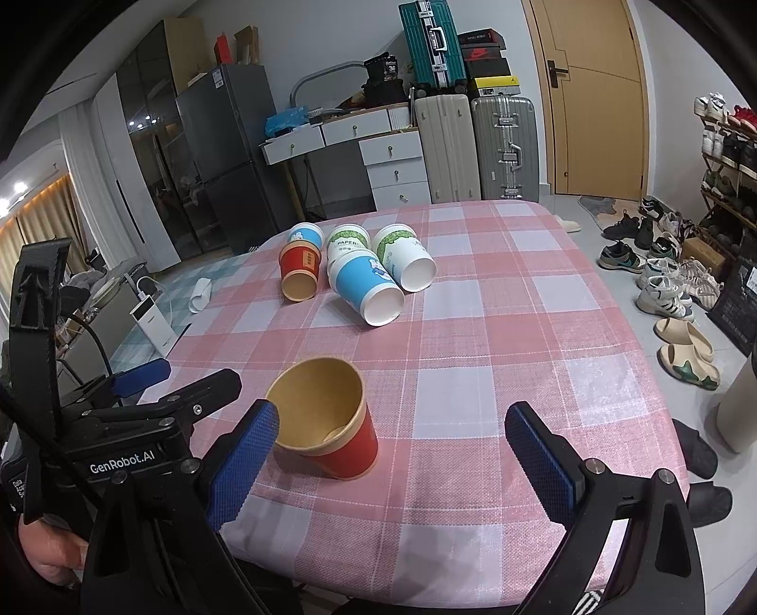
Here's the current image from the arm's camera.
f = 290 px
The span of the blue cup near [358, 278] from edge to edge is 5.7 centimeters.
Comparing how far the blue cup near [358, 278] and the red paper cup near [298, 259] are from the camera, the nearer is the blue cup.
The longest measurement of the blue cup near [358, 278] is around 10.2 centimeters.
